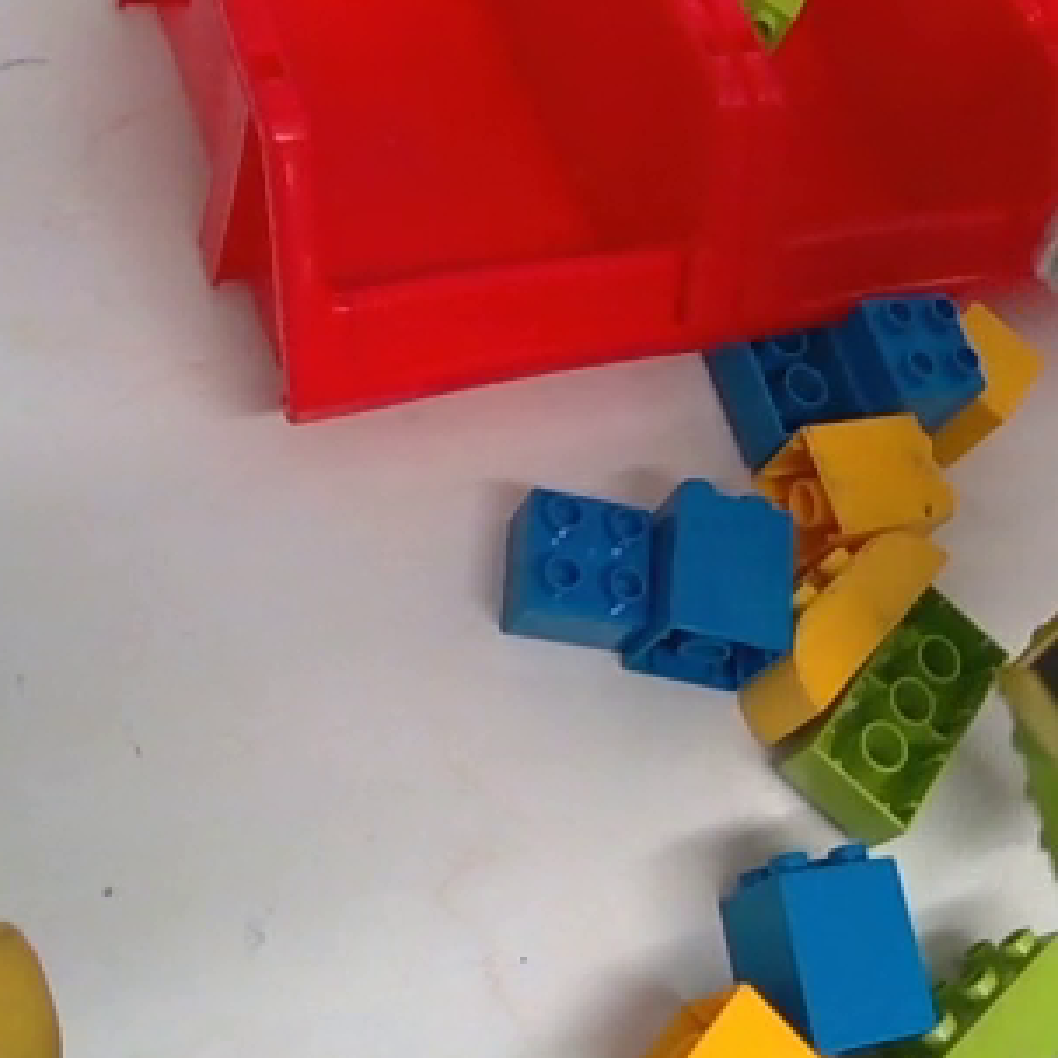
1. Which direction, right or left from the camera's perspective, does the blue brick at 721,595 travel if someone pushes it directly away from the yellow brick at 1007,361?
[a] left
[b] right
a
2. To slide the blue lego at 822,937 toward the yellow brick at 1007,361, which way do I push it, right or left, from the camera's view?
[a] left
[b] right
b
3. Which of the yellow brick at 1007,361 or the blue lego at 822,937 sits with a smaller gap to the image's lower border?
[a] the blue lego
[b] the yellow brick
a
